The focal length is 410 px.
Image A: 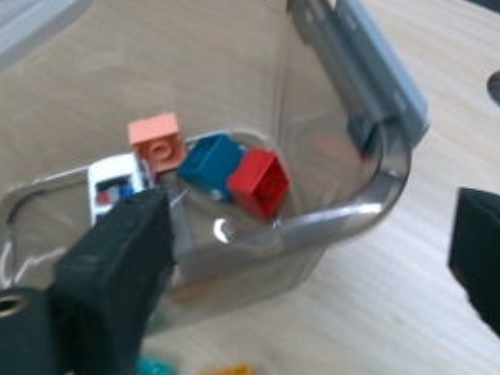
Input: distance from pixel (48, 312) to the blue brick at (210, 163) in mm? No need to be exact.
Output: ~194 mm
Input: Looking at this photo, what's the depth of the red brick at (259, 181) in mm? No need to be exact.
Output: Roughly 248 mm from the viewpoint.
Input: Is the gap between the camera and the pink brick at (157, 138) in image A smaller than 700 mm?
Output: Yes
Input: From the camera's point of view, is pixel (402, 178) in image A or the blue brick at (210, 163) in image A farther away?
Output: The blue brick at (210, 163) in image A lies farther out.
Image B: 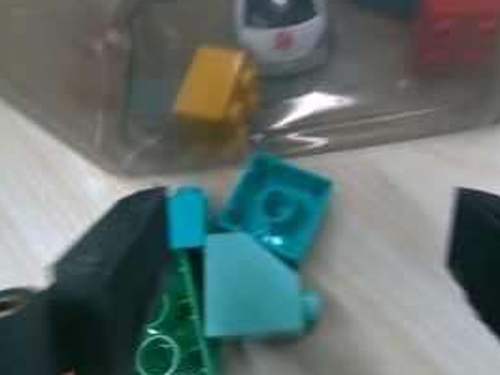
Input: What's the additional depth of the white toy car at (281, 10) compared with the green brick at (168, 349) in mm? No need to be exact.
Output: Around 34 mm, I think.
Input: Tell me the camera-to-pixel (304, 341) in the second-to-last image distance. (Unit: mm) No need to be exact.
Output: Estimated at 233 mm.
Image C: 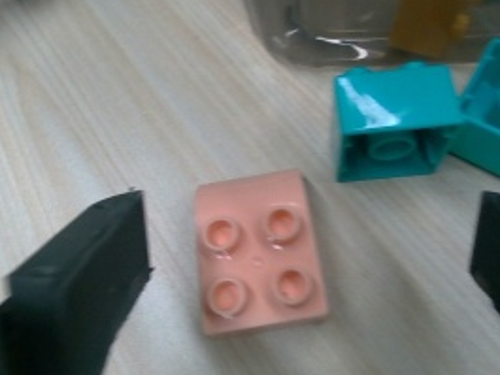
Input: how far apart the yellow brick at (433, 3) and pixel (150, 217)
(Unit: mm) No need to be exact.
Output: Close to 113 mm.
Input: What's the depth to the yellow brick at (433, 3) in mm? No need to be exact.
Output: 121 mm or so.
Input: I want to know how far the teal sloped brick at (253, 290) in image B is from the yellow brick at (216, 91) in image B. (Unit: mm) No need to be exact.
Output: Just about 73 mm.
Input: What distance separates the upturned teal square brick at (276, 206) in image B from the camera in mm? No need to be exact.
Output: That's 152 mm.
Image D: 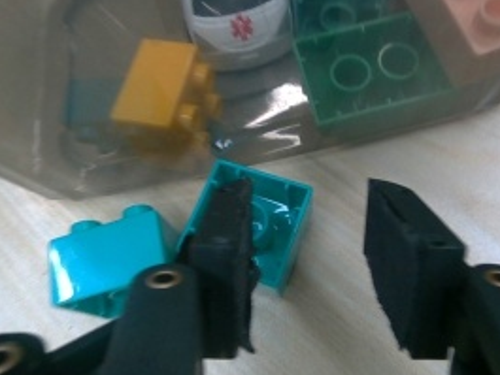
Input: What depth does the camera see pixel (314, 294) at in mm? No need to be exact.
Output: That's 132 mm.
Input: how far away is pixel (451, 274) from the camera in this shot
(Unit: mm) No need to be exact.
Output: That's 68 mm.
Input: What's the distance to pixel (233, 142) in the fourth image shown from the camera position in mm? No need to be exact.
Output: Its depth is about 149 mm.
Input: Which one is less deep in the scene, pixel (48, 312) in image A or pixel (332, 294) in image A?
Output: Pixel (48, 312) in image A, I think.
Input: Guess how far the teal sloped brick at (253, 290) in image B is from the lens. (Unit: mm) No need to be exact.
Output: Depth: 125 mm.
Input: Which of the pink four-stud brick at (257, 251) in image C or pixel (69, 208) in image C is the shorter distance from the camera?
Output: The pink four-stud brick at (257, 251) in image C.
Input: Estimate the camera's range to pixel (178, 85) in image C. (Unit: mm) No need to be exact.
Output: Its depth is about 160 mm.
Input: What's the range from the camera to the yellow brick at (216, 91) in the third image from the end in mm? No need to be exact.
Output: Estimated at 151 mm.
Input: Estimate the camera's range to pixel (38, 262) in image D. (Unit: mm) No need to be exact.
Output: I'd say 151 mm.
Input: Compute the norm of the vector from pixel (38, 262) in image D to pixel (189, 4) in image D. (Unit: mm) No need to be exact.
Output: Estimated: 108 mm.
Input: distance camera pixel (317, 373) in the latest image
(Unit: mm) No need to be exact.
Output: Its depth is about 122 mm.
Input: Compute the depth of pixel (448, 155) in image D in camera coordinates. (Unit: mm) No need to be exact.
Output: The depth is 144 mm.
